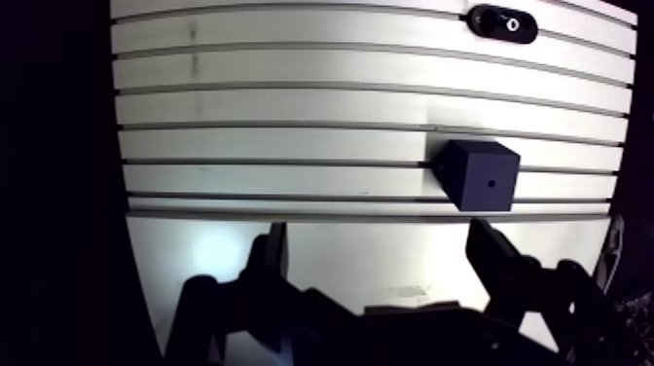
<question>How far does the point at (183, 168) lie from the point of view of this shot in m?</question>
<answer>about 0.489 metres</answer>
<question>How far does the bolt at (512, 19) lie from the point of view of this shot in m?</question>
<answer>about 0.362 metres</answer>
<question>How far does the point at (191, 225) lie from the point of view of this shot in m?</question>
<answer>about 0.505 metres</answer>
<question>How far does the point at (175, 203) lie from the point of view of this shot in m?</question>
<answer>about 0.508 metres</answer>
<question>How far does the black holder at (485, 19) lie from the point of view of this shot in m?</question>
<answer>about 0.403 metres</answer>
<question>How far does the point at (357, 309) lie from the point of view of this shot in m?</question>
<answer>about 0.557 metres</answer>
